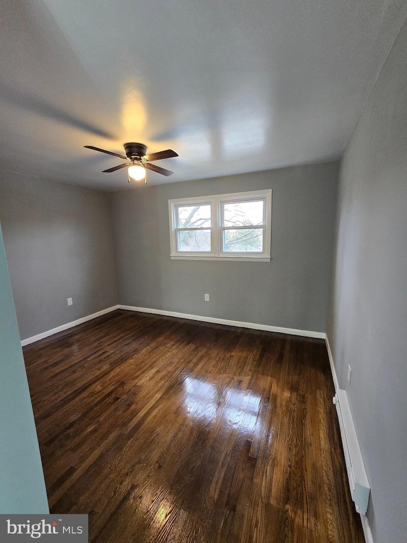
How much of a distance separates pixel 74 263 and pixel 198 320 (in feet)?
7.88

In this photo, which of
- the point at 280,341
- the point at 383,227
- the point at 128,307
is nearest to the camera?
the point at 383,227

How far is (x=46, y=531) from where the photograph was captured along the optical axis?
73 cm

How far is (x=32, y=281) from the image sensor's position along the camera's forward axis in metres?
3.20

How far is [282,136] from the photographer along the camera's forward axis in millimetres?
2039

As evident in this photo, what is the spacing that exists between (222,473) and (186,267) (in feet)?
9.41

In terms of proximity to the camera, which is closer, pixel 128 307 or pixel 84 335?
pixel 84 335

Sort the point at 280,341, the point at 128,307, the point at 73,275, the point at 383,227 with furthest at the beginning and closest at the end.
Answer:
the point at 128,307
the point at 73,275
the point at 280,341
the point at 383,227

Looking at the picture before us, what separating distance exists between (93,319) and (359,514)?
413 centimetres

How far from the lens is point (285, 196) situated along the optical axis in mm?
3020

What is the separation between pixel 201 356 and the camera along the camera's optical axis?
271cm

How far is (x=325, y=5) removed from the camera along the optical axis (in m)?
0.87

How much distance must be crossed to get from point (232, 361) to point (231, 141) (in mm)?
2400

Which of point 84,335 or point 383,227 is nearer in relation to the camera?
point 383,227

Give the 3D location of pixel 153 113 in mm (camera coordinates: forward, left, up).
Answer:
(1622, 376, 1188)

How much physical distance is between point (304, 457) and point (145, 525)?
104cm

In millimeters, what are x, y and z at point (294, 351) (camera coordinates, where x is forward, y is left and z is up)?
(2783, -1171, -1027)

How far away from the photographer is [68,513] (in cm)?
117

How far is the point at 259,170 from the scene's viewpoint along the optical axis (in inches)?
122

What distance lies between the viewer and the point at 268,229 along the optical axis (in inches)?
125

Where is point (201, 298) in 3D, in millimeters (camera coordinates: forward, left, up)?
(3801, 28, -471)

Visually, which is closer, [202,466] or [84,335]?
[202,466]

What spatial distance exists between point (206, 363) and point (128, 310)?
257 centimetres
